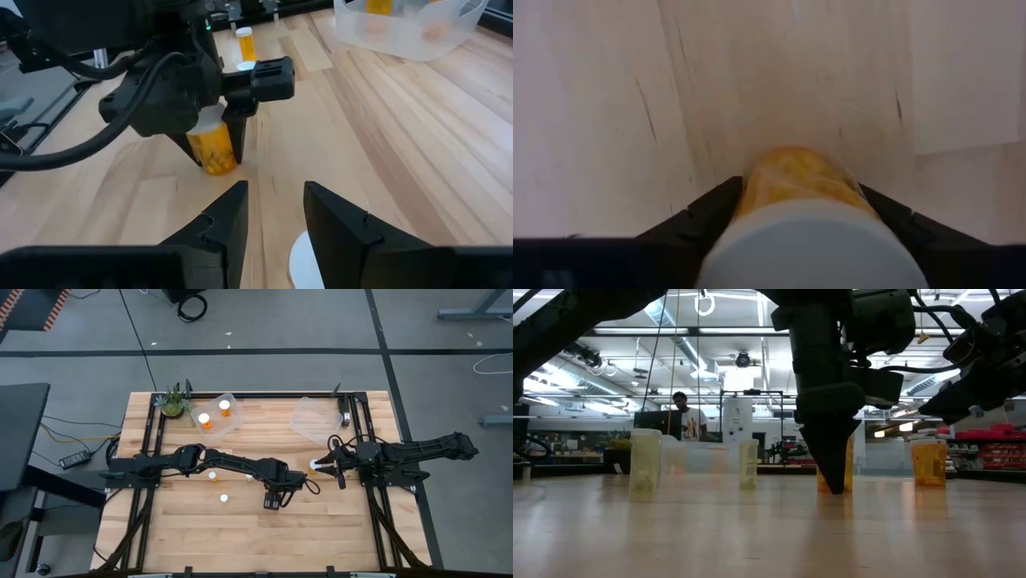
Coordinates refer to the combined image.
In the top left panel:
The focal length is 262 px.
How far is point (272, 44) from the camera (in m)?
0.523
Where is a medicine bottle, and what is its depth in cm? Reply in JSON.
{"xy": [213, 147], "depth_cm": 24.8}
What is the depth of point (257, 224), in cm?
22.4
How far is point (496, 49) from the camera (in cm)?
36.3
